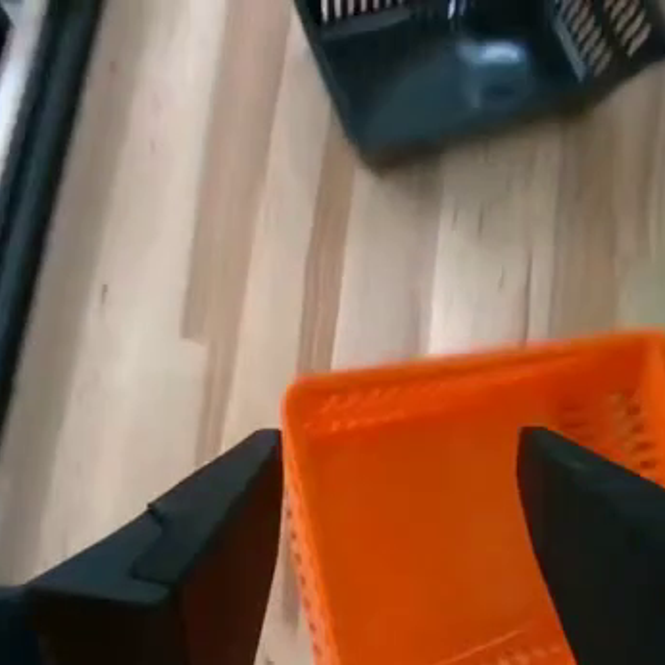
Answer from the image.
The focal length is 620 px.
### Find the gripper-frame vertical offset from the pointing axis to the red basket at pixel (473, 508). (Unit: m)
down by 0.099 metres

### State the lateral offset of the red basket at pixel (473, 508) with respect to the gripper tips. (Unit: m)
right by 0.042 metres

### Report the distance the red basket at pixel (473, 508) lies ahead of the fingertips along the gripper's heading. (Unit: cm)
roughly 13.2 centimetres

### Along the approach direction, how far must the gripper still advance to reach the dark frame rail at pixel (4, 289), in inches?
roughly 6.7 inches

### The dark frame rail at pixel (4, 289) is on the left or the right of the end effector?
left

